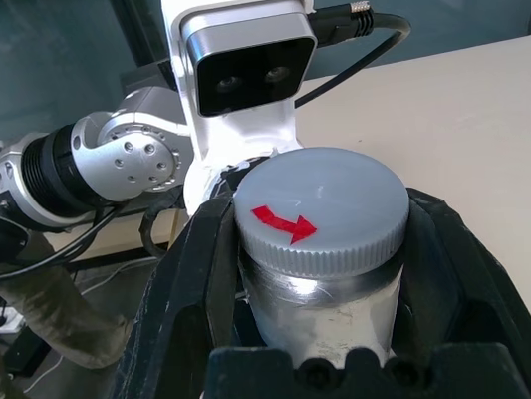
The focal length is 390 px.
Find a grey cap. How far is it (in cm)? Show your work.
Pixel: (323, 210)
Opposite edges: (235, 212), (407, 212)
Apparent size = 407 − 235 = 172 px
True size ≈ 5.0 cm
Distance from the camera = focal length × true size / apparent size = 390 × 5.0 / 172 = 11.3 cm
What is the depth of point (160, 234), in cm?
147.3
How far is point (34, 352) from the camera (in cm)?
119.8
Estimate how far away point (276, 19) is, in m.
0.144
